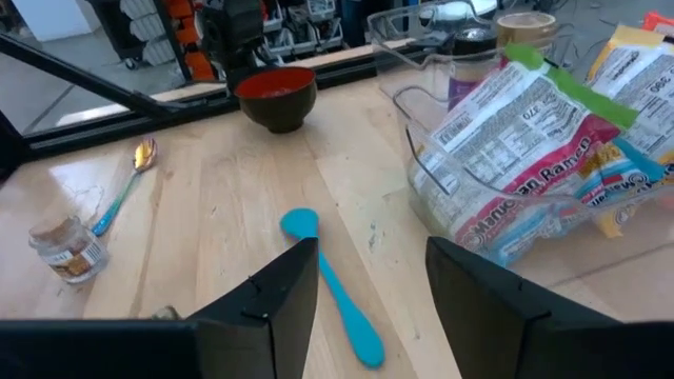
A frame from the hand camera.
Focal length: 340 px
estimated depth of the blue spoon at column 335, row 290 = 259 millimeters
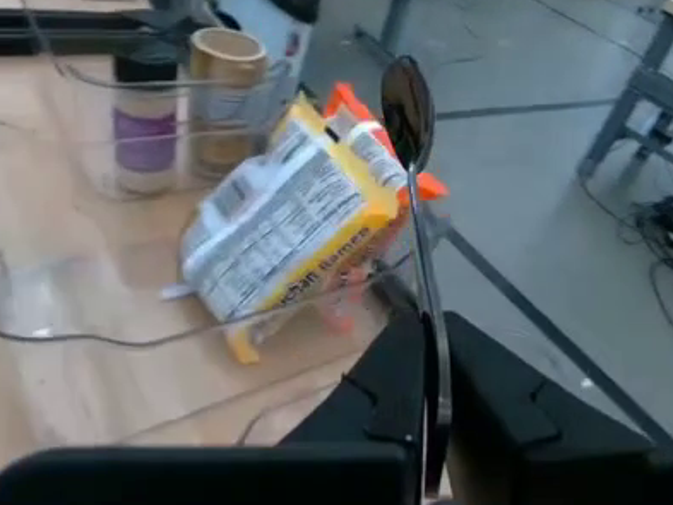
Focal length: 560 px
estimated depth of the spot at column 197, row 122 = 437 millimeters
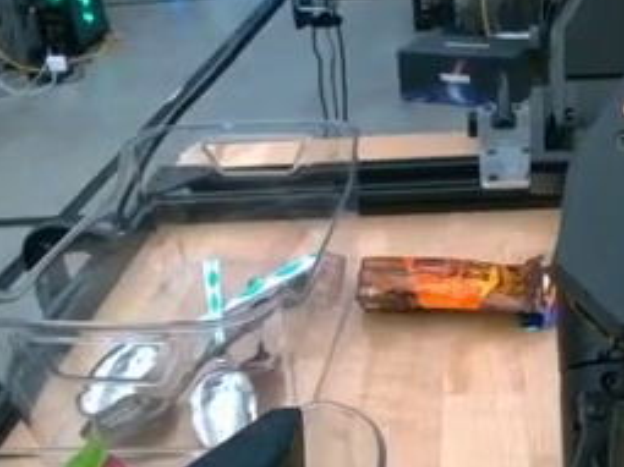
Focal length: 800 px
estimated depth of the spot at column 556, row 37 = 283 millimeters
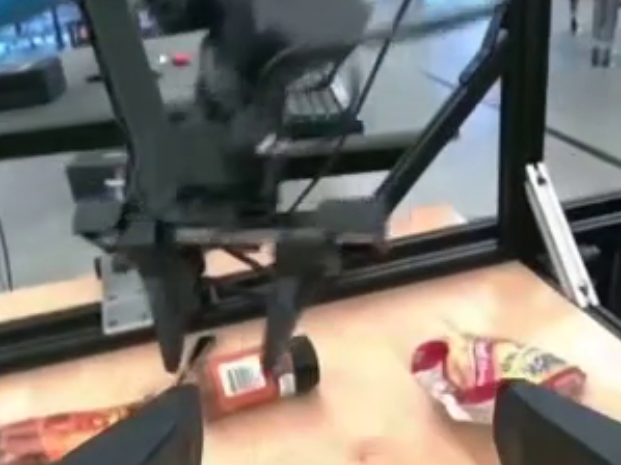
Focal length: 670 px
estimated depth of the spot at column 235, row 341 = 632 millimeters
